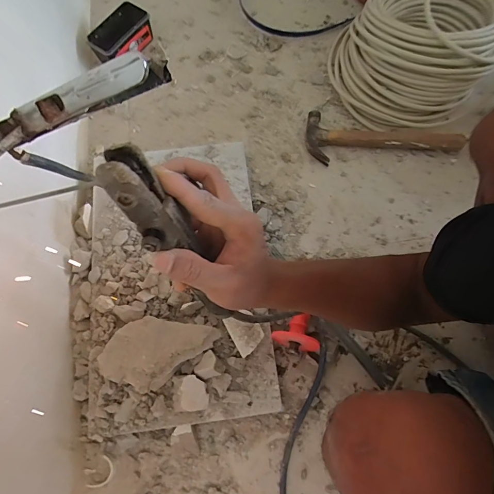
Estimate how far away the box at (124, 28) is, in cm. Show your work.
Opposite edges: (98, 58), (147, 12)
Actual size parallel to the image plane ≈ 15.4 cm
Apparent size = √((147 - 98)² + (58 - 12)²) = 67 px
Focal length ≈ 340 px
Distance from the camera = focal length · actual size / apparent size = 340 · 15.4 / 67 = 78.1 cm
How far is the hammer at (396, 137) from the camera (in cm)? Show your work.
Opposite edges: (306, 123), (463, 148)
Actual size parallel to the image plane ≈ 31.8 cm
Apparent size = √((463 - 306)² + (148 - 123)²) = 159 px
Distance from the camera = focal length · actual size / apparent size = 340 · 31.8 / 159 = 68.0 cm
